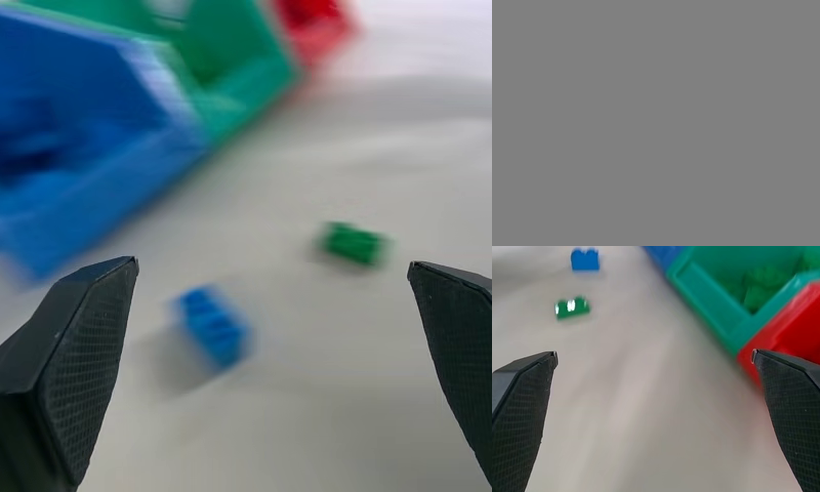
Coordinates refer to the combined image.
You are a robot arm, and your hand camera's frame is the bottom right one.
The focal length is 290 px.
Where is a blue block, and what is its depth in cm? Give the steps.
Position in the image: (586, 259)
Opposite edges: (571, 259), (598, 259)
Size in the image = 598 − 571 = 27 px
Physical size ≈ 3.3 cm
Depth = focal length × physical size ÷ size in the image = 290 × 3.3 ÷ 27 = 35.4 cm
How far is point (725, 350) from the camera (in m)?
0.24
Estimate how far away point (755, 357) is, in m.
0.10
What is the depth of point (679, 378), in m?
0.22
